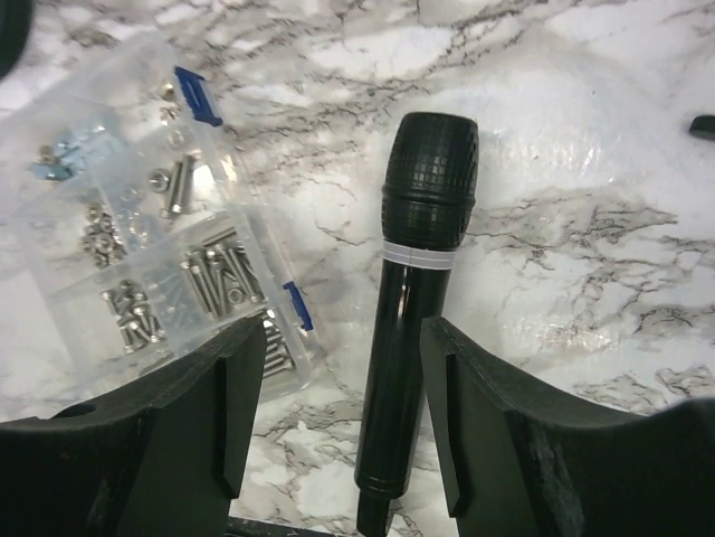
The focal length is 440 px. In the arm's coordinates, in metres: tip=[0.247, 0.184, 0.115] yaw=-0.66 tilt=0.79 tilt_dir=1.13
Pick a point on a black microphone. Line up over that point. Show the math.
Black microphone: pixel (419, 257)
Where the gripper would land: (378, 295)
Gap right in the image ~ 0.020 m
Gap up in the image ~ 0.020 m
Image right, in the arm's axes = (cos(yaw), sin(yaw)) = (cos(-0.66), sin(-0.66)) = (0.790, -0.613)
Image up, in the arm's axes = (-sin(yaw), cos(yaw)) = (0.613, 0.790)
Move = gap right * image right + gap up * image up = 0.020 * (0.790, -0.613) + 0.020 * (0.613, 0.790) = (0.028, 0.004) m
New position = tip + move = (0.247, 0.184) + (0.028, 0.004) = (0.275, 0.188) m
Length of the move = sqrt(0.028**2 + 0.004**2) = 0.028 m
Already lined up (within 0.02 m)? 0.028 >= 0.02, so no
